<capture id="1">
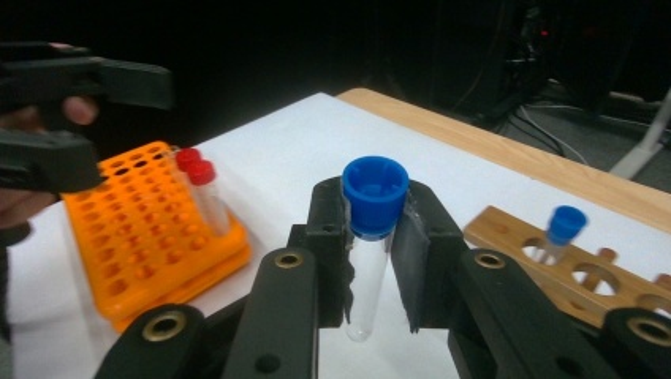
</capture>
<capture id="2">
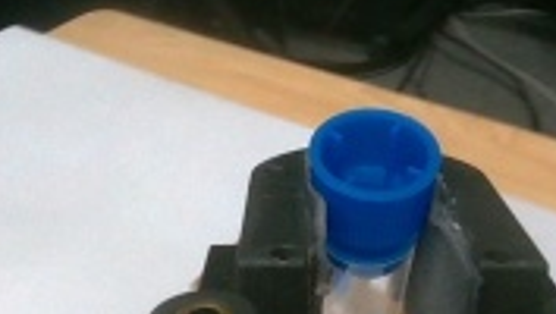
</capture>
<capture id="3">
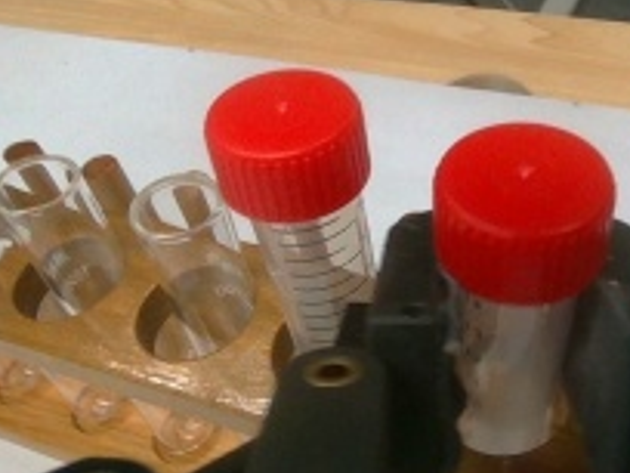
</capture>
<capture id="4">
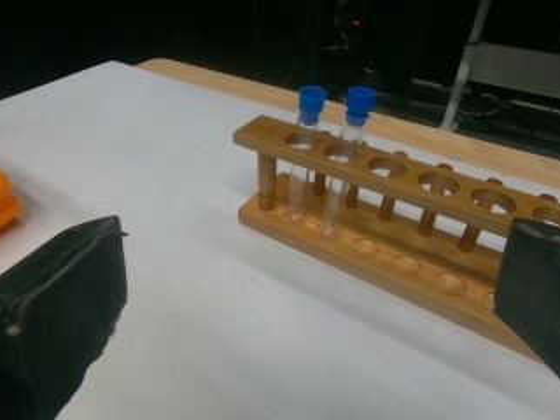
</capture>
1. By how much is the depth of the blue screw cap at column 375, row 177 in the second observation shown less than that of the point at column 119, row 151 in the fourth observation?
12.6 inches
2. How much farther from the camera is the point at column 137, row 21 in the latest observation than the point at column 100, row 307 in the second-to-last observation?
47.2 inches
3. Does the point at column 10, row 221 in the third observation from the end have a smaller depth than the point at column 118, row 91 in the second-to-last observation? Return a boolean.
false
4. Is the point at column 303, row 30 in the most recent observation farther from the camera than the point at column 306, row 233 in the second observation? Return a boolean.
true
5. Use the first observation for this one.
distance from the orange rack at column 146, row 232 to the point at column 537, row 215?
15.2 inches
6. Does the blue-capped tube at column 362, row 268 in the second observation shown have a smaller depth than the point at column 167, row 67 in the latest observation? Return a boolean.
true
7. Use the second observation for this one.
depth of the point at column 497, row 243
2.7 inches
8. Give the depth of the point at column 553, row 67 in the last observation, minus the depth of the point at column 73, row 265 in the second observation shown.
40.0 inches
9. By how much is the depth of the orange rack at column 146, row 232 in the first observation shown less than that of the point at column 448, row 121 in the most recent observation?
52.4 inches
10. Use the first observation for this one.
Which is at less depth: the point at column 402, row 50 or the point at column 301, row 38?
the point at column 301, row 38
